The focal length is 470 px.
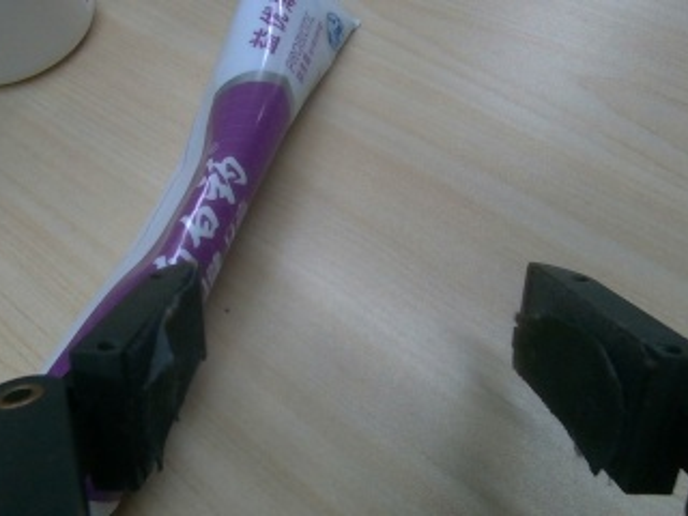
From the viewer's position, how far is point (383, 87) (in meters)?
0.17

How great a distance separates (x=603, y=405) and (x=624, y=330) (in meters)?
0.01

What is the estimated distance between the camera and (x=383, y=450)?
0.12 m

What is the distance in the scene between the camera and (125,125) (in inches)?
6.51

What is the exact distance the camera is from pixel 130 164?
0.16 m

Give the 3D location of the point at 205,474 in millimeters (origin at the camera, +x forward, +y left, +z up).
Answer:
(115, 35, -54)

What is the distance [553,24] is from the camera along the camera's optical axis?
0.585ft

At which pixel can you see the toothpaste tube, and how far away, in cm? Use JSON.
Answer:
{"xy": [228, 170], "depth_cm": 11.6}

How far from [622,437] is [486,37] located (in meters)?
0.15

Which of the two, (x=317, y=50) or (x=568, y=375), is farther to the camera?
(x=317, y=50)

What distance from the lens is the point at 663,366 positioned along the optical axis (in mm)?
63

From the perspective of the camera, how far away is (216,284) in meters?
0.14

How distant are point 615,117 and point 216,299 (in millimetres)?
142

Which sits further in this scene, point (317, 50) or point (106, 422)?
point (317, 50)

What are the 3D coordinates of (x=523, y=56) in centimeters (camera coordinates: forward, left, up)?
(17.2, -6.4, 7.3)

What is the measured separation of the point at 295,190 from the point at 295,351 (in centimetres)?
5.3

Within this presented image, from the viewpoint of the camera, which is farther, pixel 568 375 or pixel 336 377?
pixel 336 377

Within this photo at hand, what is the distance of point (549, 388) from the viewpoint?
85mm
